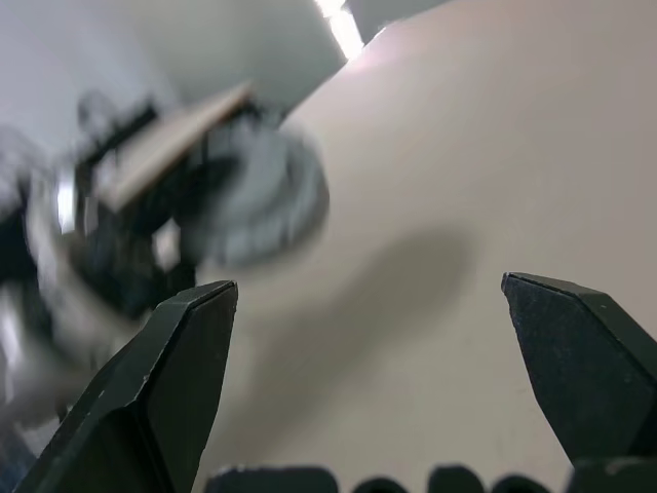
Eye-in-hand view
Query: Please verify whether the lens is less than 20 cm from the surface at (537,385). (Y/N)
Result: Y
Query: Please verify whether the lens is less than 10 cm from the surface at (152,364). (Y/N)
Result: Y
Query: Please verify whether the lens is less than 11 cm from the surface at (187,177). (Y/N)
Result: N
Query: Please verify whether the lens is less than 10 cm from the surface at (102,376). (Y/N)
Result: Y
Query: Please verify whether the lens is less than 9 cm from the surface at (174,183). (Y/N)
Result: N
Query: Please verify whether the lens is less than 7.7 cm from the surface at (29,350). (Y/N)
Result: N
